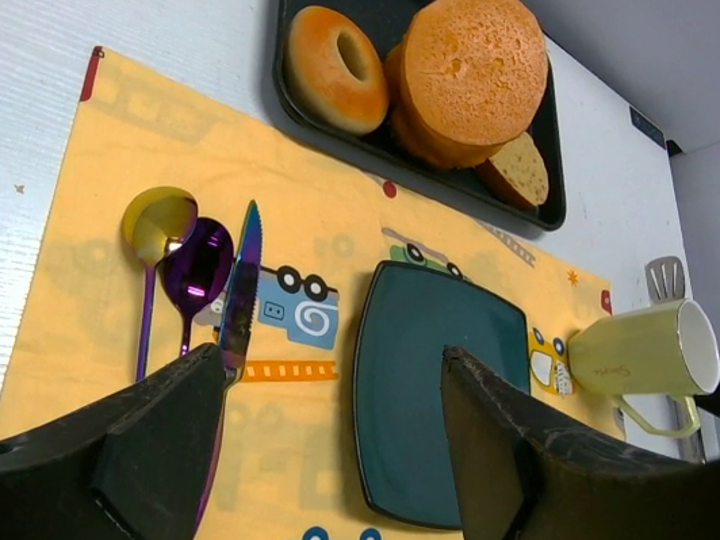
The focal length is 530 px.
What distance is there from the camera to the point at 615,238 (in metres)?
0.663

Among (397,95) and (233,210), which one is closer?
(233,210)

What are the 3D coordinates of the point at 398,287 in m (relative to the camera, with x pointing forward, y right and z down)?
(0.383, 0.028, 0.013)

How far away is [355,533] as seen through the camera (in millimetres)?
333

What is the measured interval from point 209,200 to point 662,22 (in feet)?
2.101

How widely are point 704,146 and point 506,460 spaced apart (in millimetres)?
976

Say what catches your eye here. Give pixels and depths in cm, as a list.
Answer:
- plate [403,387]: 36.9 cm
- knife [241,286]: 32.8 cm

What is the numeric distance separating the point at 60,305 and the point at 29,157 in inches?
3.14

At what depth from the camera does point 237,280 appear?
32.7 cm

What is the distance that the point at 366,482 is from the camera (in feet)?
1.057

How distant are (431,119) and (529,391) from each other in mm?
239

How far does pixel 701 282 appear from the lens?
2.708ft

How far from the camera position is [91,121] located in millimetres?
299

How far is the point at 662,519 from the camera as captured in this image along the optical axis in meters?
0.047

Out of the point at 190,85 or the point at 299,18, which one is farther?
the point at 299,18

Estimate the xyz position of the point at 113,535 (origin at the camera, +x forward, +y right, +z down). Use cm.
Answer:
(7.9, -3.8, 4.1)

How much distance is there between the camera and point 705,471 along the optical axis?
41 millimetres

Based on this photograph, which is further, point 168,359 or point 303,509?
point 303,509
